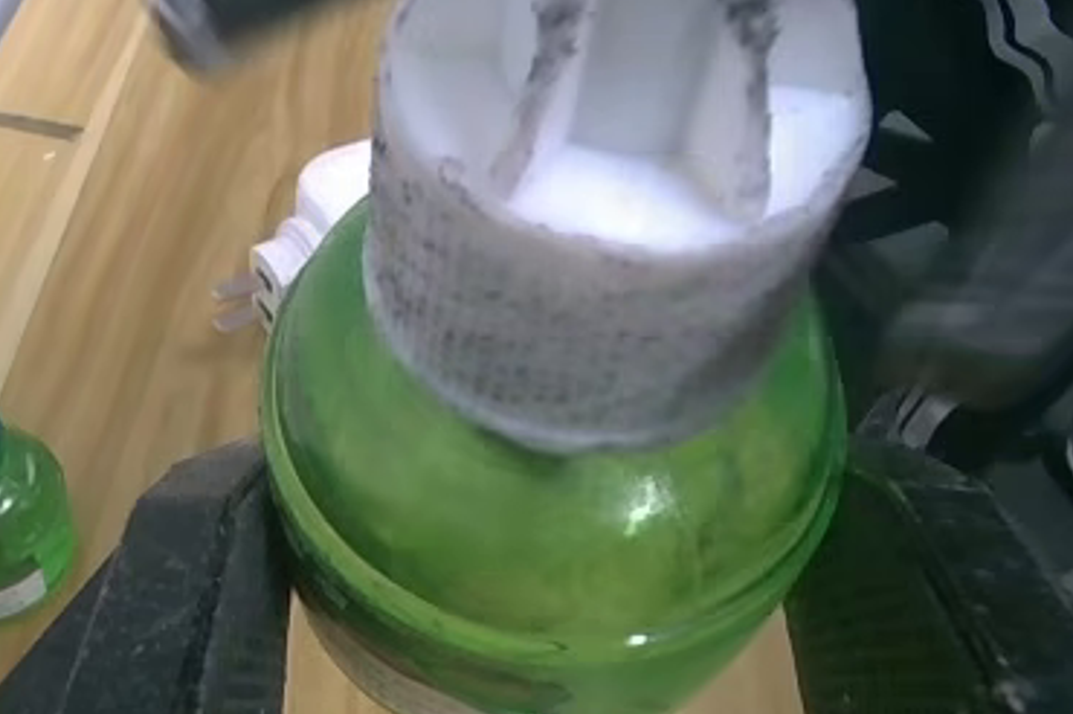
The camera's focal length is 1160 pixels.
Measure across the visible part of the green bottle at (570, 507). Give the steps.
True size ≈ 3.6 cm
Edges: (264, 439), (805, 559)
Size in the image = √((805 − 264)² + (559 − 439)²) = 554 px
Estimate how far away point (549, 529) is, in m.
0.07
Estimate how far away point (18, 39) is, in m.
0.45
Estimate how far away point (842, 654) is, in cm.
8.0
